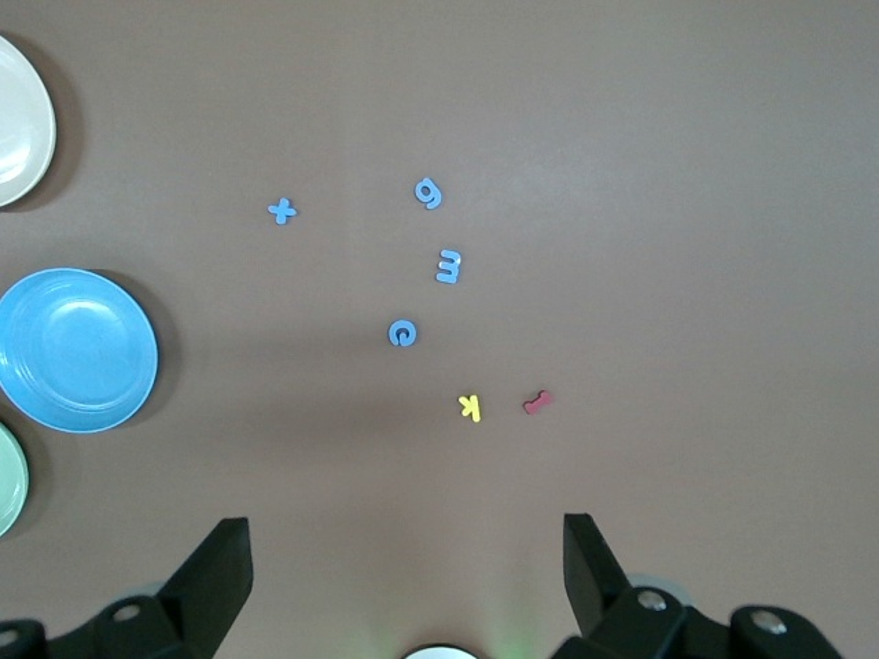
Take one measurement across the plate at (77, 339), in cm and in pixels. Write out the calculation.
Physical span: about 19.6 cm
Edges: (78, 269), (78, 431)
Span in the image = 431 - 269 = 162 px
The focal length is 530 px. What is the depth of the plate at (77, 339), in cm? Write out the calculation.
Distance = focal length * physical span / span in the image = 530 * 19.6 / 162 = 64.1 cm
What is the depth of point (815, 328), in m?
0.629
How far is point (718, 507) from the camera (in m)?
0.668
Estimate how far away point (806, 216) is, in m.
0.607
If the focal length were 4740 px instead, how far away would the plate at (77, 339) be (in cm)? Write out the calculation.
Distance = focal length * physical span / span in the image = 4740 * 19.6 / 162 = 573.5 cm
